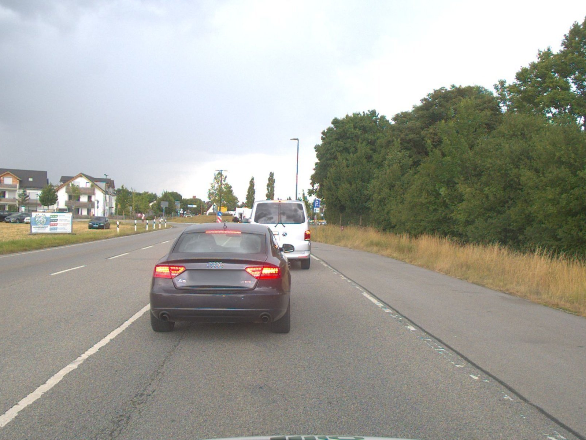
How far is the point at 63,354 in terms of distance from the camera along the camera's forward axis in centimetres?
652

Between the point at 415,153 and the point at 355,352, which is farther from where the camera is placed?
the point at 415,153

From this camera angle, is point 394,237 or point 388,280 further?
point 394,237

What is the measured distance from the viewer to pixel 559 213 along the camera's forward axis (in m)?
21.2

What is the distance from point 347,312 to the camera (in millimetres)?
9526

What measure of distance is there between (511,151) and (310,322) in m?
20.5

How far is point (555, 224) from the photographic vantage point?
21166 mm

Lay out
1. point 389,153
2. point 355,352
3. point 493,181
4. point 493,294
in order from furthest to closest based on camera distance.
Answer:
point 389,153
point 493,181
point 493,294
point 355,352

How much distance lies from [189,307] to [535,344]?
4440 millimetres

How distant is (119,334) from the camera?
25.1ft

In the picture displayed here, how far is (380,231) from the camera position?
36.6m

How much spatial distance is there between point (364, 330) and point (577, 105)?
28.2 m

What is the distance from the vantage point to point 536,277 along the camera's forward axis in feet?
50.1

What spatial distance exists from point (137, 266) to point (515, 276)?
35.7ft

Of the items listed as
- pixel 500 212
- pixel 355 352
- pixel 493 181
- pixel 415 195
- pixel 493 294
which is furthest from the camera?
pixel 415 195

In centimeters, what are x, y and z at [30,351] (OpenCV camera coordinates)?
(-298, 142, 670)

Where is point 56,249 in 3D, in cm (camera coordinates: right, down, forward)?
(-1045, 124, 2601)

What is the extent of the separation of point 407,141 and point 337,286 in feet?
130

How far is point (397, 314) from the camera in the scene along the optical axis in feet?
31.2

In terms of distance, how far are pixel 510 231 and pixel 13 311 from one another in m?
22.0

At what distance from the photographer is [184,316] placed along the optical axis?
273 inches

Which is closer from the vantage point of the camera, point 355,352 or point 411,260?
point 355,352

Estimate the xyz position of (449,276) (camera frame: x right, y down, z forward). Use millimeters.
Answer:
(4644, 1599, 17651)
